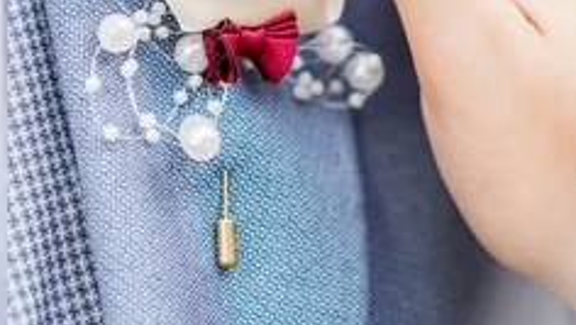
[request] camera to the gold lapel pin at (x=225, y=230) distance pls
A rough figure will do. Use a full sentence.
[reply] The range from the camera to the gold lapel pin at (x=225, y=230) is 0.50 m.
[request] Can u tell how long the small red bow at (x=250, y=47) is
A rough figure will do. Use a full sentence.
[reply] The estimated length of the small red bow at (x=250, y=47) is 0.02 m.
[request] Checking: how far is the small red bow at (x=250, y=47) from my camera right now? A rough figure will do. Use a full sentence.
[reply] From the lens, the small red bow at (x=250, y=47) is about 0.49 m away.
